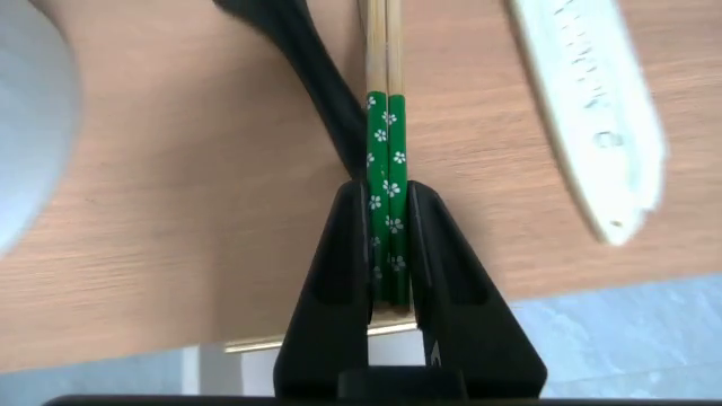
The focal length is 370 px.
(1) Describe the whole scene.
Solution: A black two-fingered gripper holds a pair of chopsticks with green, flower-patterned ends above a wooden surface. A black utensil lies behind them, with part of a rounded white object on the left and a long, pale object with dark markings on the right. Beyond the edge of the wood, a pale blue-grey surface is visible.
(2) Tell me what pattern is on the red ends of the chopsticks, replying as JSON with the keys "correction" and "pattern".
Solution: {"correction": "The patterned ends of the chopsticks are green, not red.", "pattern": "small white flowers"}
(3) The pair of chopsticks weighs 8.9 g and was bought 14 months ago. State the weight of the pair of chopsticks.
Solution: The pair of chopsticks weighs 8.9 g.
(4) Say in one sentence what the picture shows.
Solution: The picture shows a gripper's black fingers pinching a pair of patterned wooden chopsticks over a wooden surface with other items around them.
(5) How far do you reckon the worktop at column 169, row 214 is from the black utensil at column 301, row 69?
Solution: 8 centimetres
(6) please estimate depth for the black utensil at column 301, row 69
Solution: 16 centimetres
